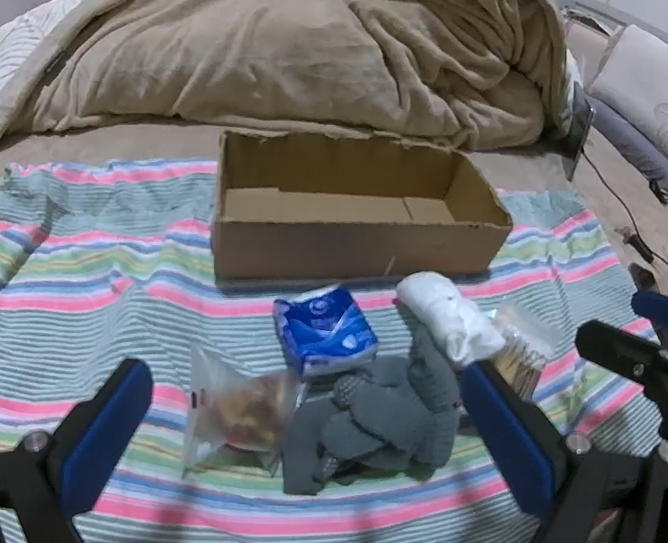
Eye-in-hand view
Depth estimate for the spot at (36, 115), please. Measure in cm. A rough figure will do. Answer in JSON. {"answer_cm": 40}
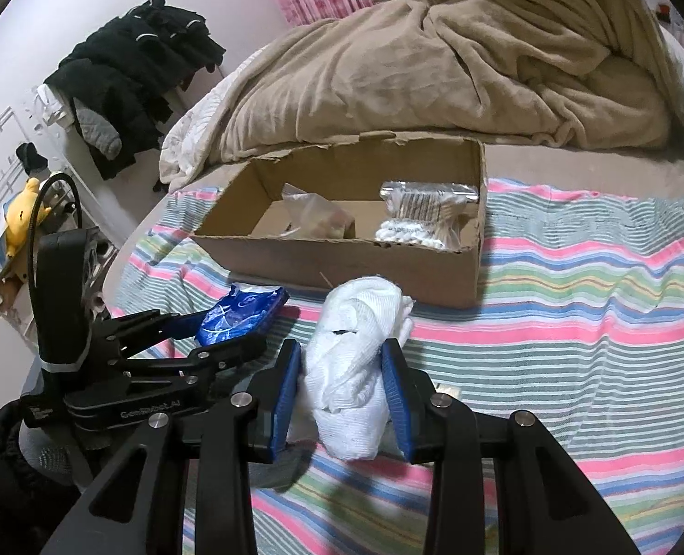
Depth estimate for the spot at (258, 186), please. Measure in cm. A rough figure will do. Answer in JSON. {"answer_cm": 32}
